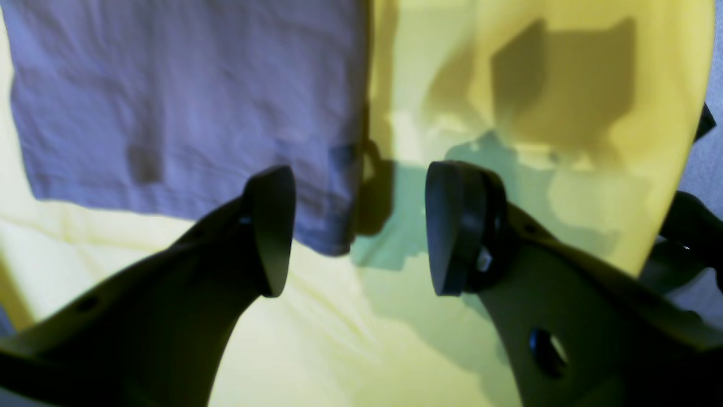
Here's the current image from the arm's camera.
- Is the point at (640, 240) or the point at (639, 57) the nearer one?
- The point at (639, 57).
- what's the real distance the point at (387, 150) to the point at (601, 121)
Roughly is fine.
- 89mm.
- Is the point at (601, 121) set back farther from the camera than the point at (200, 18)? Write 1 for yes and 0 for no.
- 0
- What is the distance between the camera and the point at (327, 68)? Roughly is fine.
- 142mm.
- Would the point at (436, 26) be farther from the viewpoint than the point at (387, 150)? Write 1 for yes and 0 for no.
- 0
